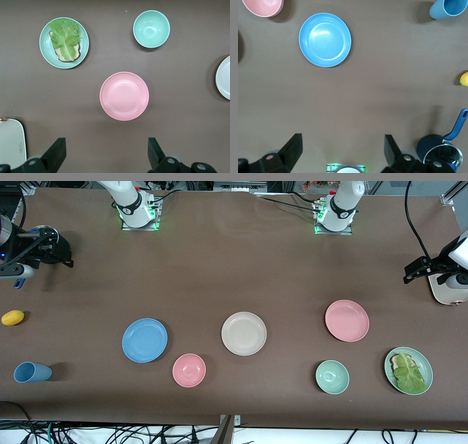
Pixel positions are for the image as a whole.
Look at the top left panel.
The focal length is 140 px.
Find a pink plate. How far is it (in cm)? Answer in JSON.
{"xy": [124, 96], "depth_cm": 58.4}
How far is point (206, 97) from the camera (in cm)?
57.5
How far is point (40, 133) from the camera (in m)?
0.612
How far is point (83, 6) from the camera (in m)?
0.563
